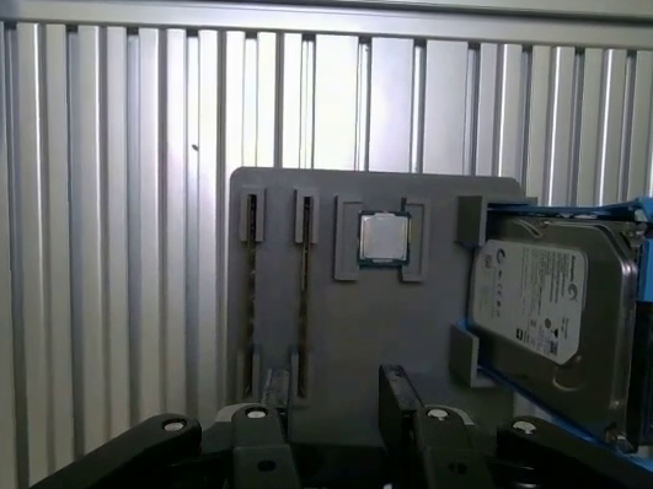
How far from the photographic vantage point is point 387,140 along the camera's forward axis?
1.128 ft

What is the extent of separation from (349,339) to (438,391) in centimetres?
7.6

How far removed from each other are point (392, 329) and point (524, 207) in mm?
121

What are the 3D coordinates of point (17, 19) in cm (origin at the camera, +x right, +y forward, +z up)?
(-20.3, 30.6, 14.8)

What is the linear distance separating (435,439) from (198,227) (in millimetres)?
262

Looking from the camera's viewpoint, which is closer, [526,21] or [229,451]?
[229,451]

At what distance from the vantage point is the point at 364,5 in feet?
1.098

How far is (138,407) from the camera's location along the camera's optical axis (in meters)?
0.338

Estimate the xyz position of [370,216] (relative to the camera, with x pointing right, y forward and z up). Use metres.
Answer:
(0.029, 0.327, 0.018)

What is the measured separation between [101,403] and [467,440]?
0.308 meters

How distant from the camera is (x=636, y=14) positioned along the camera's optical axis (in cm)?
35.5

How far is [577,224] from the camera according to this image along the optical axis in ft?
0.790

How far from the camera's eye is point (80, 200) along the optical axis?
0.322 meters

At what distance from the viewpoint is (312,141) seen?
1.108 feet

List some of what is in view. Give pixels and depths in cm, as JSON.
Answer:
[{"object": "grey plastic tray", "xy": [337, 328], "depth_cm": 34.1}]

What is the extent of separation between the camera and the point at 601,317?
8.74 inches

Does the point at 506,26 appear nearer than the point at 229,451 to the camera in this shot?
No
